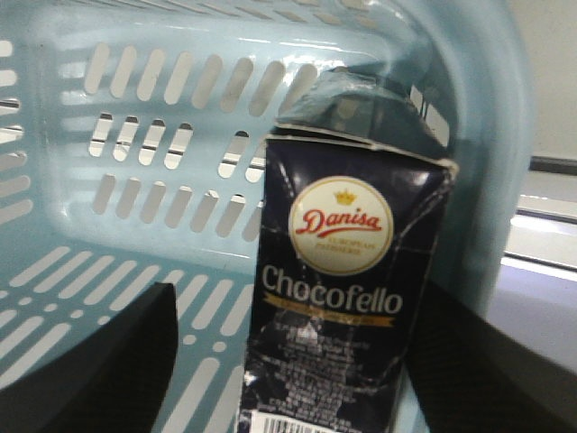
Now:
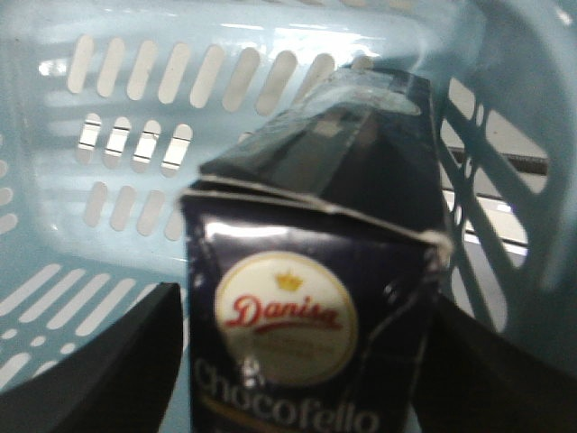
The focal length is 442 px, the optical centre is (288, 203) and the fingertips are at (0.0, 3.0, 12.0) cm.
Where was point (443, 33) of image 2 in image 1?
[404, 47]
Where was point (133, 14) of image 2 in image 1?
[145, 26]
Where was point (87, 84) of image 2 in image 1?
[102, 85]
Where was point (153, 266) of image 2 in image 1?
[153, 251]
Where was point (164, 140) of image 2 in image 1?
[168, 136]
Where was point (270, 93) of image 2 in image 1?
[261, 97]
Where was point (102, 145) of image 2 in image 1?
[112, 140]
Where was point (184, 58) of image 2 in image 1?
[188, 65]
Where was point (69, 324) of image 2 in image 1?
[78, 295]
